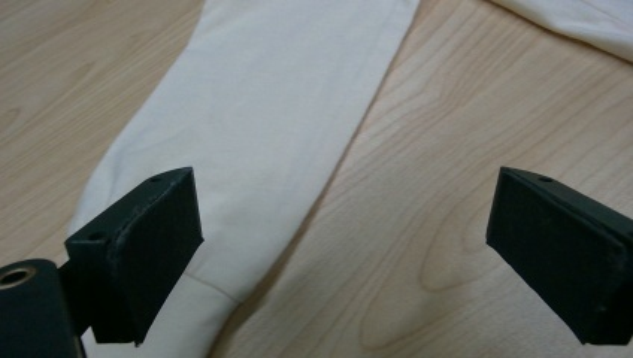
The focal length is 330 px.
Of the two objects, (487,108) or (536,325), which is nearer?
(536,325)

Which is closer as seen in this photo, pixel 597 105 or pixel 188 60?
pixel 597 105

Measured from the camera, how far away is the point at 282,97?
0.549ft

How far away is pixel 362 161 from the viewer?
0.474 feet

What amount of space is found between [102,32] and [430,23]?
214mm

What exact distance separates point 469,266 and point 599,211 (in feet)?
0.187

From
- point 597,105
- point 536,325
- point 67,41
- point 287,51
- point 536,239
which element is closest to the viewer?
point 536,239

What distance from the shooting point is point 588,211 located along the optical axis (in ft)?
0.219

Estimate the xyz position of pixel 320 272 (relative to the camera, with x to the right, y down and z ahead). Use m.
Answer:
(0.001, 0.036, 0.125)

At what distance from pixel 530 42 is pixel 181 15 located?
20.8 cm

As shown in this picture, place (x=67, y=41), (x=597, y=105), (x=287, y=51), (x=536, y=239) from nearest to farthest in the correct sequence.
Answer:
(x=536, y=239) → (x=597, y=105) → (x=287, y=51) → (x=67, y=41)

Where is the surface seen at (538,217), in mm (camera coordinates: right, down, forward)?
(53, 9, 77)

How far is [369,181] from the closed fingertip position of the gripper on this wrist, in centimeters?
3.0

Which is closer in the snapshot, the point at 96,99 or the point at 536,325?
the point at 536,325

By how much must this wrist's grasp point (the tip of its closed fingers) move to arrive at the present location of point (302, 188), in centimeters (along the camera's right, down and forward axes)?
(-1.6, -0.3, 2.9)

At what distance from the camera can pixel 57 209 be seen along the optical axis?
158 millimetres

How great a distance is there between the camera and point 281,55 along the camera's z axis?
0.596 feet

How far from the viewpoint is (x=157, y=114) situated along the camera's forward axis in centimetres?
17.6

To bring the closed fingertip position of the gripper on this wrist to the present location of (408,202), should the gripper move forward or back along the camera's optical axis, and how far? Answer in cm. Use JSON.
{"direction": "forward", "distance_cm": 1.9}

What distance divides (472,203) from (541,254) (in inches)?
2.11

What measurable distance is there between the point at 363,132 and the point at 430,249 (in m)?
0.060

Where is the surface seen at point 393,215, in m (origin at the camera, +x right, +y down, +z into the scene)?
(0.031, 0.015, 0.131)

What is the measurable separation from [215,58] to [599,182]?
19.5 cm

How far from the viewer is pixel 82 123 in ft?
0.599

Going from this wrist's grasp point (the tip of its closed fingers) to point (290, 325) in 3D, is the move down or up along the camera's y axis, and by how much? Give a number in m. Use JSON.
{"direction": "down", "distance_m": 0.046}

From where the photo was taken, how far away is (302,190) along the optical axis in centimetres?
14.2

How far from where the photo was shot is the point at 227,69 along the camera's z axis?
0.184 m
